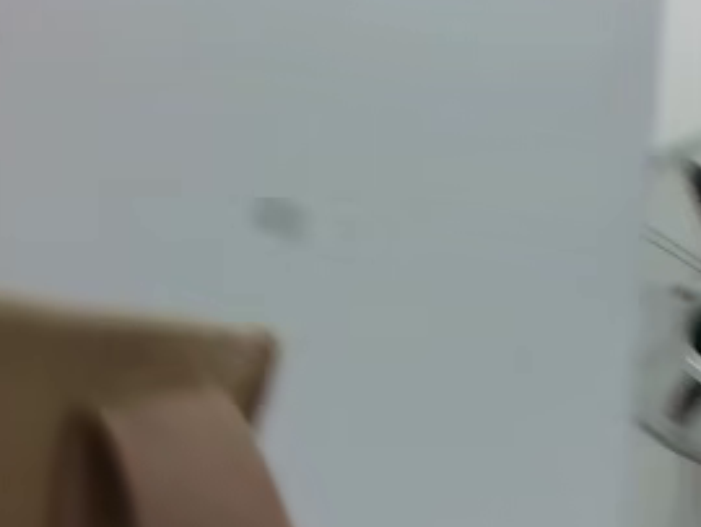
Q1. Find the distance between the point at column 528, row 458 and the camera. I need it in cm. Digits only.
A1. 90

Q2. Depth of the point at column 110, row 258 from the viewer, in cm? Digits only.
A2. 97

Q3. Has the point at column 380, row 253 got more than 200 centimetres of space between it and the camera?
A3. No.

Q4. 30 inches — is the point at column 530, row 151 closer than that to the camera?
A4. No.

